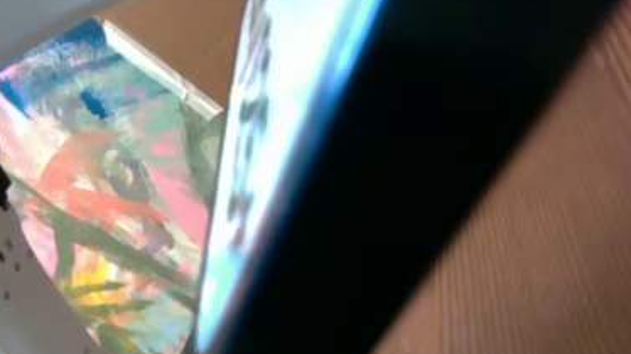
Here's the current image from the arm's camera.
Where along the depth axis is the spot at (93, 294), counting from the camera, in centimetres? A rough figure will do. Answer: Somewhere near 124 cm.
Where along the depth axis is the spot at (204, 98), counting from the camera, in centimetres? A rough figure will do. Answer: Somewhere near 86 cm.
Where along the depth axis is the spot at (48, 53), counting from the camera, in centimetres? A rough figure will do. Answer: Somewhere near 83 cm.
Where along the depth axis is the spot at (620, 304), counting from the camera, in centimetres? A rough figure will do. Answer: Somewhere near 35 cm.
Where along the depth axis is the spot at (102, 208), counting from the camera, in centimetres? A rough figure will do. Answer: Somewhere near 105 cm.
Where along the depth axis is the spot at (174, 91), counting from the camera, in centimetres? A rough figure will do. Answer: Somewhere near 87 cm.
